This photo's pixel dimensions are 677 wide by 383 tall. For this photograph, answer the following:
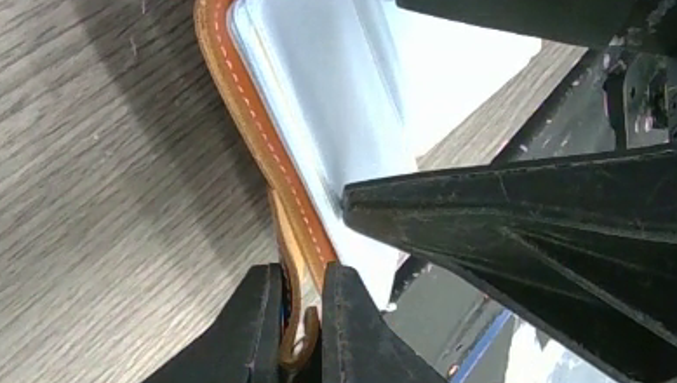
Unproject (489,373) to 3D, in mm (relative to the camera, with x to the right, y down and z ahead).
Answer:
(64, 77, 324)

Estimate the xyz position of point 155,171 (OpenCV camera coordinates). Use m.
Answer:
(-0.043, -0.005, 0.174)

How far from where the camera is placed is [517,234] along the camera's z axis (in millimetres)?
153

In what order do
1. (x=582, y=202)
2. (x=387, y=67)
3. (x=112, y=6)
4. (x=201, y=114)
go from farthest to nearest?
1. (x=387, y=67)
2. (x=201, y=114)
3. (x=112, y=6)
4. (x=582, y=202)

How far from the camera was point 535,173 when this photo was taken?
145mm

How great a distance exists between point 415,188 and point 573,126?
21.8cm

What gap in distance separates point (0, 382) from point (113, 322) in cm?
2.8

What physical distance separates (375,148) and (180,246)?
0.182ft

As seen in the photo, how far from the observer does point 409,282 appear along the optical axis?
0.27 meters

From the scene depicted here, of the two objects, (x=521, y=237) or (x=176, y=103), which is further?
(x=176, y=103)

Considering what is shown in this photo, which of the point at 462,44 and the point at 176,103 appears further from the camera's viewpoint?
the point at 462,44

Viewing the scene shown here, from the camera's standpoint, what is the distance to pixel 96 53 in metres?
0.16

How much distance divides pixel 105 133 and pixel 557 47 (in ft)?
0.74

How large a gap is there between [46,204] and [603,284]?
0.12m

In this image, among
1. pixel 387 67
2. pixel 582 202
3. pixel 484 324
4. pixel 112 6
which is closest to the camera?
pixel 582 202

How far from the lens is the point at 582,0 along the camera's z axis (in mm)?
197

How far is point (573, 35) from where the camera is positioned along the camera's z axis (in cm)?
20.8

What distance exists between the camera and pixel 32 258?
0.15 metres

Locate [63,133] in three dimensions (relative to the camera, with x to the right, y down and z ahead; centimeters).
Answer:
(-5.8, -1.2, 15.5)

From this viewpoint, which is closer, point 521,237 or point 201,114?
point 521,237

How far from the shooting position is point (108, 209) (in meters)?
0.17

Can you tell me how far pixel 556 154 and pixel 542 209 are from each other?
0.21 metres

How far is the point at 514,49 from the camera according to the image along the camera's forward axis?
27.0 centimetres
